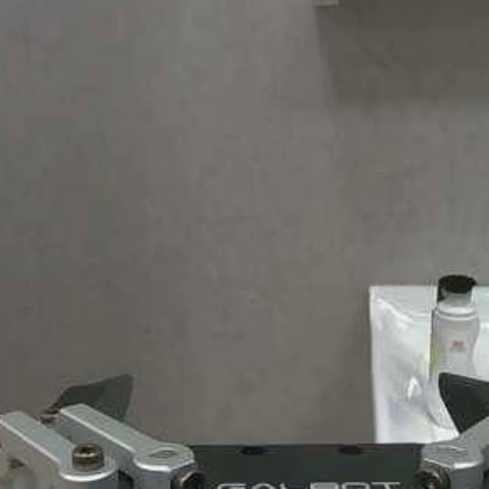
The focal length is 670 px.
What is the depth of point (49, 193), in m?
0.913
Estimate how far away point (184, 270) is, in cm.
91.5
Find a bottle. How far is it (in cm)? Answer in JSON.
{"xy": [454, 326], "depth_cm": 61.9}
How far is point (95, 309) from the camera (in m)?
0.943
